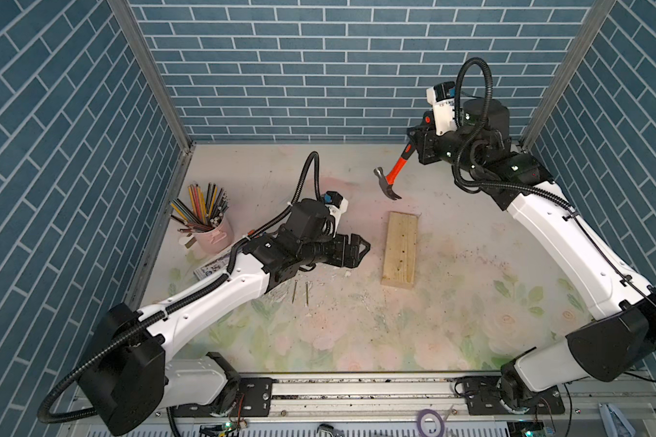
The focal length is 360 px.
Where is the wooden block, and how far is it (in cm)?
(398, 270), 89.8 cm
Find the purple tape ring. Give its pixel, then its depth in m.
(422, 412), 0.741 m
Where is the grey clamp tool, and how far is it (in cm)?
(615, 425), 71.1 cm
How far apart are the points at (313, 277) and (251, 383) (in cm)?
26.9
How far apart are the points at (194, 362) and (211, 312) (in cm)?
19.0
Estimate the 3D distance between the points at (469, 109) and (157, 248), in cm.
89.0
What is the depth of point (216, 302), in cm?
48.8
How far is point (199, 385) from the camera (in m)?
0.574
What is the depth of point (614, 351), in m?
0.426
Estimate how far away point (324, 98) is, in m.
1.130
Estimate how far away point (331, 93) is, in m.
1.115
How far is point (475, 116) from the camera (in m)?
0.538
